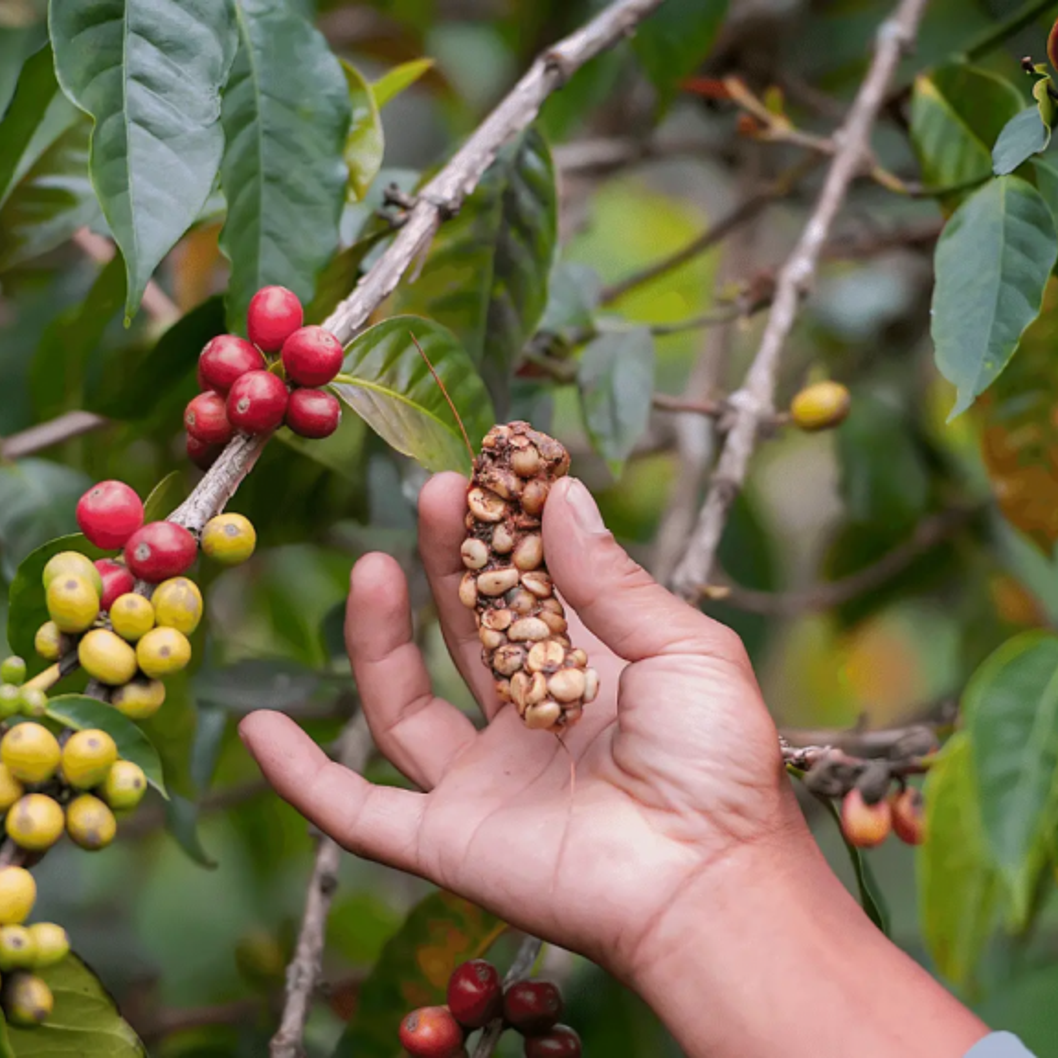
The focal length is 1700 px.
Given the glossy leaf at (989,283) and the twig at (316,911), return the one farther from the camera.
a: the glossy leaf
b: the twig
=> b: the twig
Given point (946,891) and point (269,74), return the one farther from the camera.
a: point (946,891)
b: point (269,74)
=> a: point (946,891)
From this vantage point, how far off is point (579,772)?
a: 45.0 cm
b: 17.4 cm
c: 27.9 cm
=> a: 45.0 cm
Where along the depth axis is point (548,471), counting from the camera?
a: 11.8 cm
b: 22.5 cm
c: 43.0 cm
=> c: 43.0 cm
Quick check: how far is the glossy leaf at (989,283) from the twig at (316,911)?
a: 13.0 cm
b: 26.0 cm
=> b: 26.0 cm
